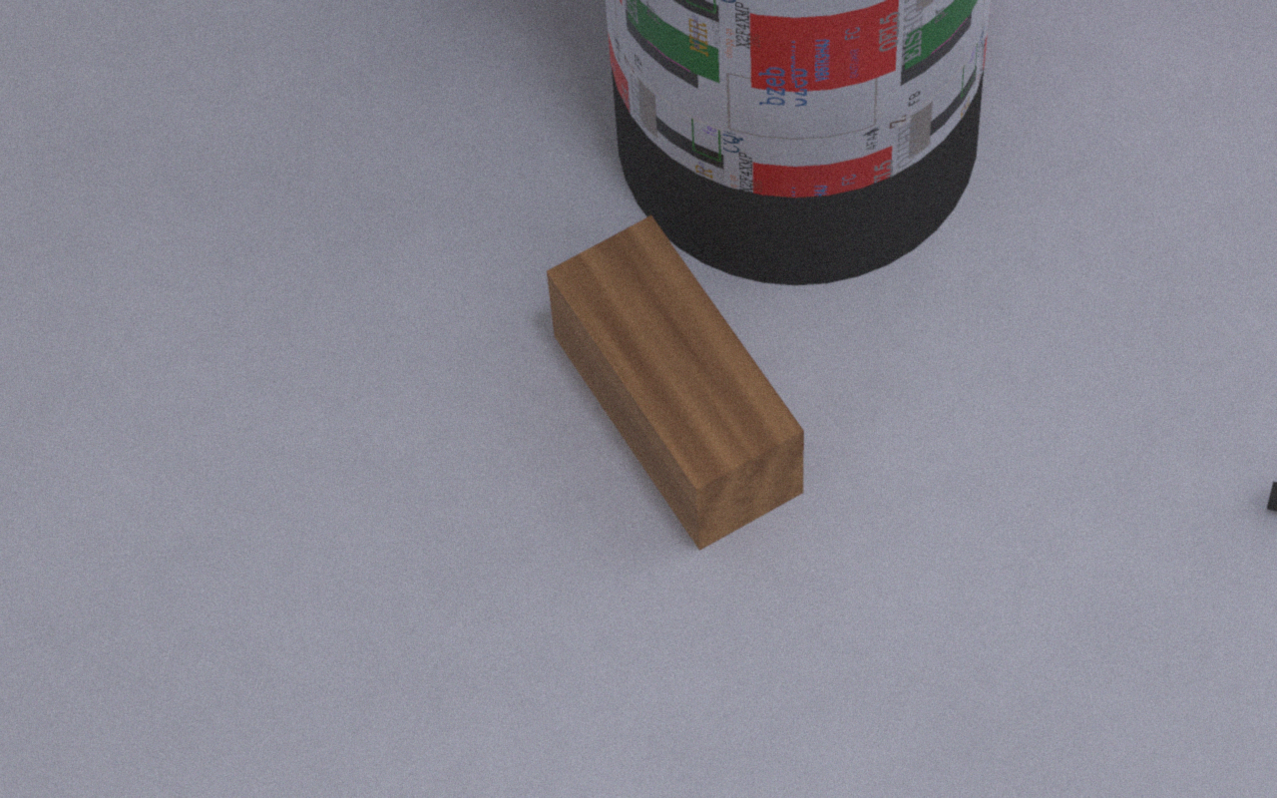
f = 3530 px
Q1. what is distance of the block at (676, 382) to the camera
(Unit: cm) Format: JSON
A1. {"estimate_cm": 79}

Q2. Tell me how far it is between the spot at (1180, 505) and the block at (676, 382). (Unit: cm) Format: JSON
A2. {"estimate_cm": 12}

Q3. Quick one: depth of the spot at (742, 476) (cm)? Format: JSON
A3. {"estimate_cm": 79}

